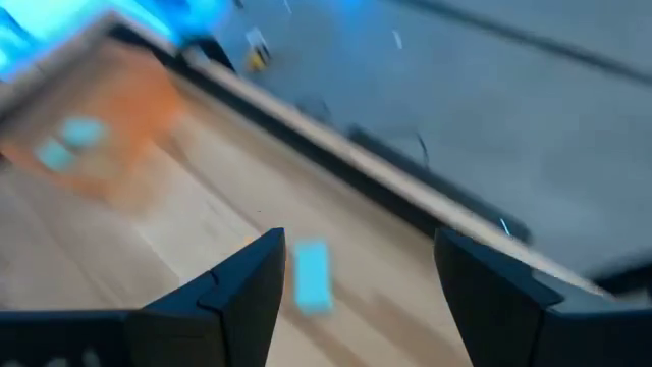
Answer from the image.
**Please report the distance between the lens and pixel column 615, row 175. [meters]**
1.182 m

**Looking at this photo, what's the depth of the teal block seen at column 311, row 273, in meters?**
0.308 m

**What is the depth value of pixel column 623, row 238, in meters?**
1.079 m

